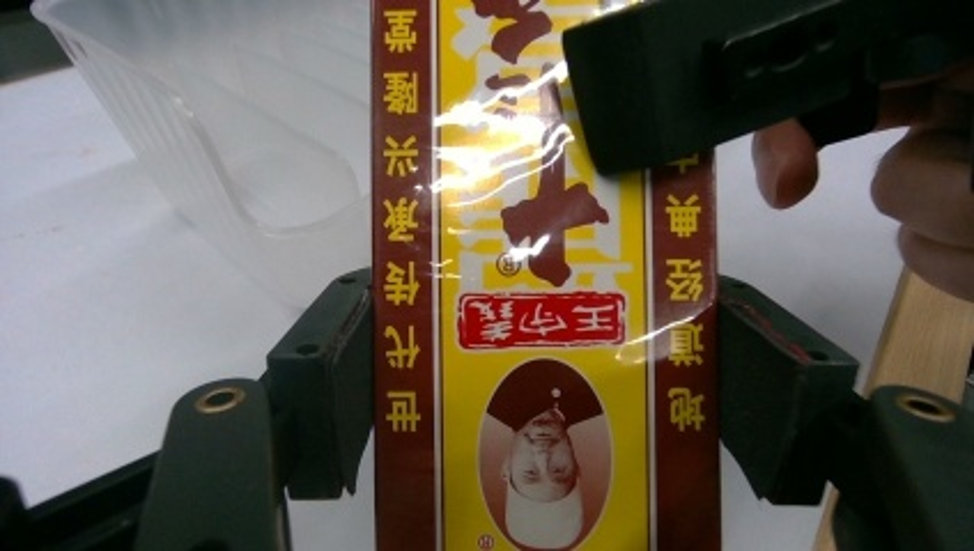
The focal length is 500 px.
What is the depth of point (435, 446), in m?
0.080
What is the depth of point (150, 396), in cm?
17.5
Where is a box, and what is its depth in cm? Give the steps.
Pixel: (545, 260)
Endpoints: (375, 277), (713, 273)
Size in pixels = √((713 − 375)² + (277 − 273)²) = 338 px
Real size ≈ 5.4 cm
Distance from the camera = focal length × real size / size in pixels = 500 × 5.4 / 338 = 8.0 cm
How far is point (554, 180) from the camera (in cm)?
7.8
